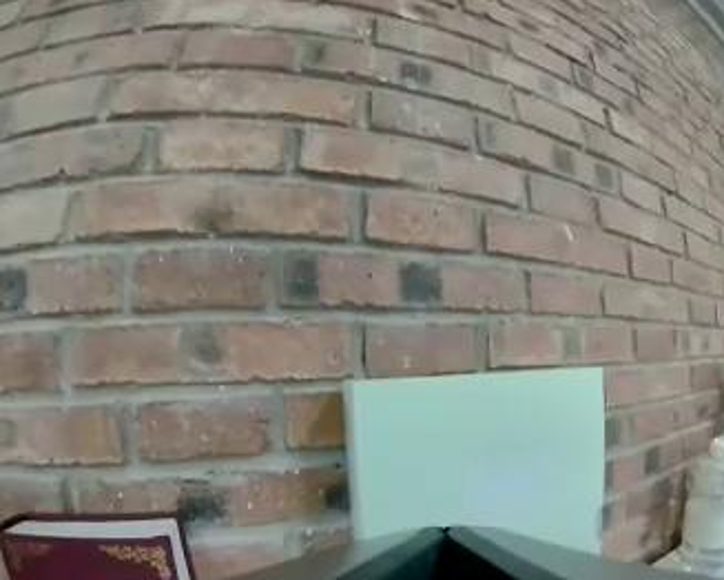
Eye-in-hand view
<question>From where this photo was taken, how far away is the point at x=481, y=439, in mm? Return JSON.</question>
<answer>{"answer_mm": 215}</answer>
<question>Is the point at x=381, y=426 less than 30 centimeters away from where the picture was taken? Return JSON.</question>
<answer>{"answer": true}</answer>
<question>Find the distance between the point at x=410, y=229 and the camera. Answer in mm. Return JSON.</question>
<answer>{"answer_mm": 306}</answer>
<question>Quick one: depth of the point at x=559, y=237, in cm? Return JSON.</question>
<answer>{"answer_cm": 34.4}</answer>
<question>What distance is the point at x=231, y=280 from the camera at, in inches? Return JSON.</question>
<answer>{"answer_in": 10.6}</answer>
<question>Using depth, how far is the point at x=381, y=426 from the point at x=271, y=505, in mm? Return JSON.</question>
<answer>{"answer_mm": 127}</answer>
